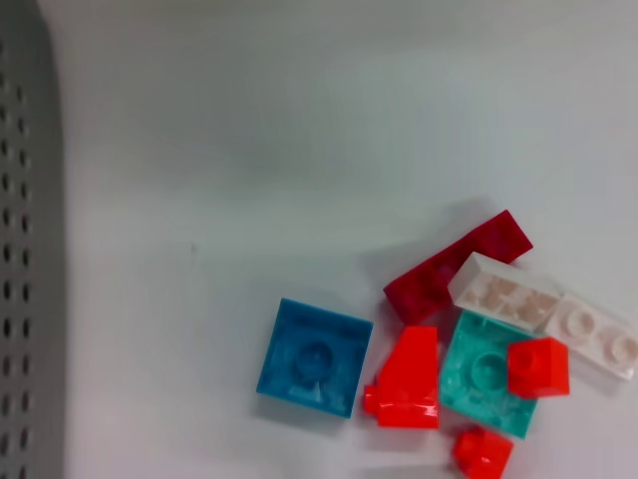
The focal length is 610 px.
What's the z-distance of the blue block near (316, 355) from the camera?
20.0 centimetres

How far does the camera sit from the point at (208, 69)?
22.3 centimetres

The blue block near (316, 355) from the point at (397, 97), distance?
9.6 centimetres

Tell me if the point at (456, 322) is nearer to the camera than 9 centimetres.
no

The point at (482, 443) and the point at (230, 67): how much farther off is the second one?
3.4 centimetres

